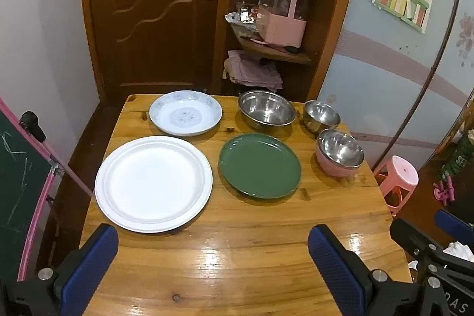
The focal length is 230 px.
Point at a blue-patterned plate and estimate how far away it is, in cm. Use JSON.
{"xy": [185, 113], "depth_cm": 57.6}
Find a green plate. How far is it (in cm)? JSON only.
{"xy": [259, 165], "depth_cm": 47.5}
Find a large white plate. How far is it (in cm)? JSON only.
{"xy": [153, 184], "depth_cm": 43.3}
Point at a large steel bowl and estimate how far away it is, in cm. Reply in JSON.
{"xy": [266, 110], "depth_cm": 59.4}
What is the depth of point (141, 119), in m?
0.560
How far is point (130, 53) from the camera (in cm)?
135.5
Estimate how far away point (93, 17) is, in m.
1.111
